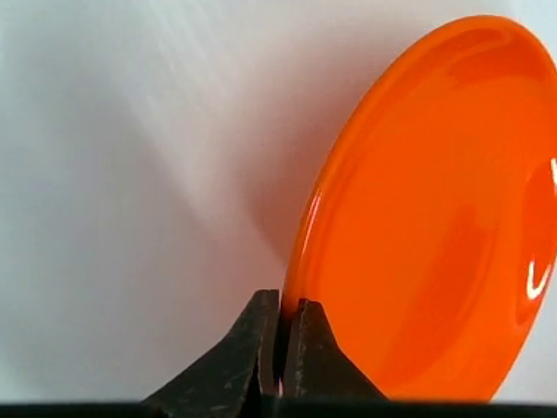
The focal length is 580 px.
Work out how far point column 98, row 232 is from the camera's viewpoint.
Approximately 18.6 cm

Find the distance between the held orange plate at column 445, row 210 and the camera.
Approximately 20.1 cm

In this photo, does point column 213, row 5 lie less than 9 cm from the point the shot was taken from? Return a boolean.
False

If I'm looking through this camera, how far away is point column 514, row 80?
Approximately 19.2 cm

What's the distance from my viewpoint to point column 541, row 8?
Approximately 24.2 cm

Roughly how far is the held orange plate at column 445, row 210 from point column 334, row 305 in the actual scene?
Approximately 5.6 cm

